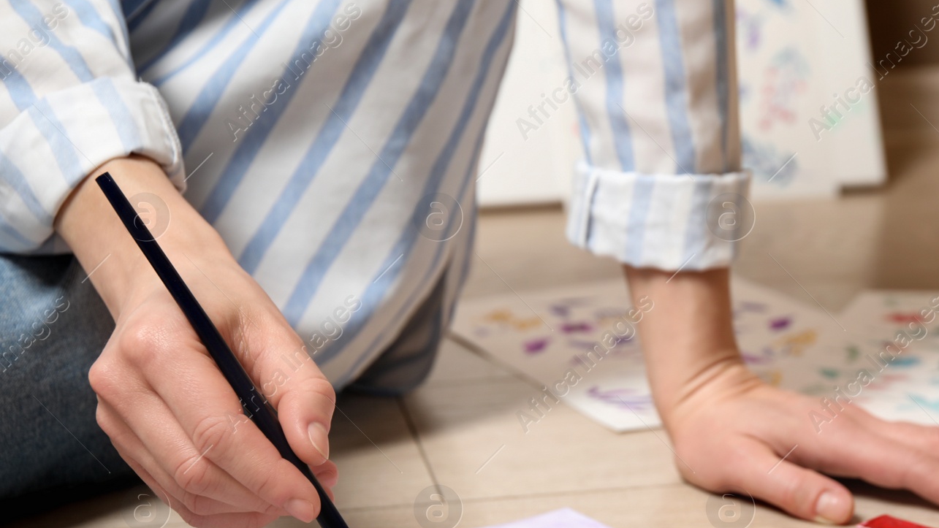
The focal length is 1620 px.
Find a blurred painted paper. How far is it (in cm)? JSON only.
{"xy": [617, 357], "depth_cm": 92.9}
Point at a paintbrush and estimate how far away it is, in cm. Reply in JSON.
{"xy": [276, 439], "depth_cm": 53.9}
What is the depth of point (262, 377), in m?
0.549
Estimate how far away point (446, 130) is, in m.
0.766
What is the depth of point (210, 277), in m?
0.573
